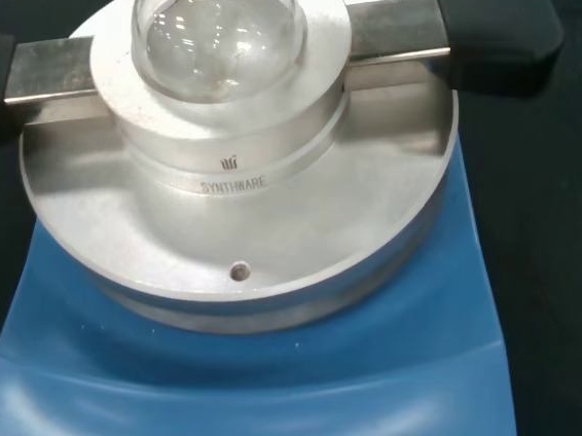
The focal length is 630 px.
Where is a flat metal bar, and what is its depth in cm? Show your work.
Location: (392, 27)
Endpoints: (352, 47), (445, 35)
Size in the image = sqrt((445 - 352)**2 + (47 - 35)**2) = 94 px
Real size ~ 2.7 cm
Distance from the camera = focal length * real size / size in the image = 630 * 2.7 / 94 = 18.1 cm
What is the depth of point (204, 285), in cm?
17.4
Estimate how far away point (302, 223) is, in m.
0.181
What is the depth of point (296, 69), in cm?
17.6
